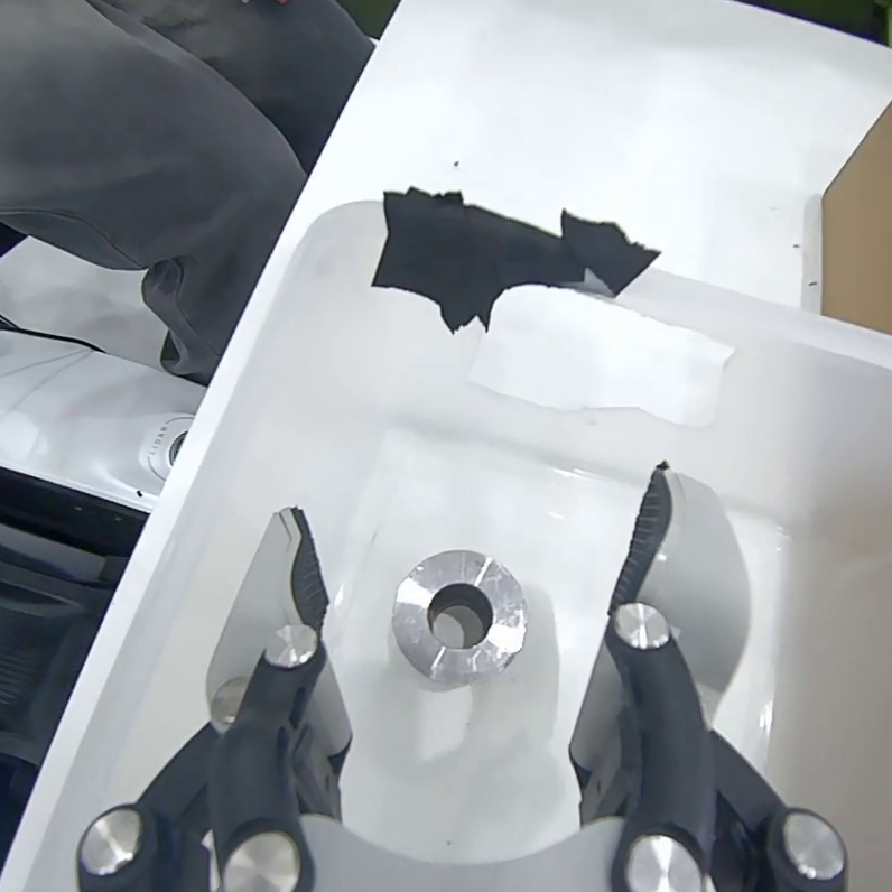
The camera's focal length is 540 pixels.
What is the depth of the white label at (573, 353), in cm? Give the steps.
Actual span ≈ 7.2 cm
Opposite edges: (488, 330), (718, 394)
Span in pixels = sqrt((718 - 488)^2 + (394 - 330)^2) = 239 px
Distance = focal length * actual span / span in pixels = 540 * 7.2 / 239 = 16.3 cm
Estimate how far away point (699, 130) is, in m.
0.29
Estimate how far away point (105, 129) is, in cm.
36.3
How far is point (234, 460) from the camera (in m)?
0.13
